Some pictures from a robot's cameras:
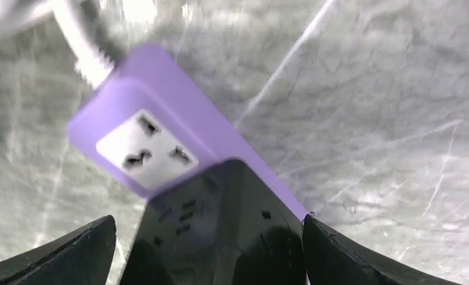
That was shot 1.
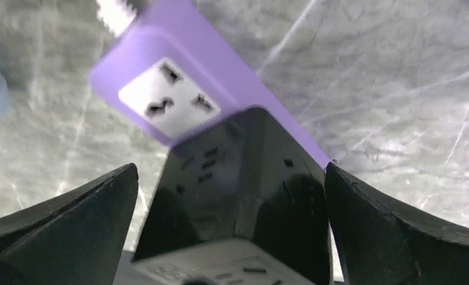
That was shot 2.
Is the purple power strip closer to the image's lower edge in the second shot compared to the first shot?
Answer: No.
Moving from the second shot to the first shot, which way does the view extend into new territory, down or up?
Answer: Up.
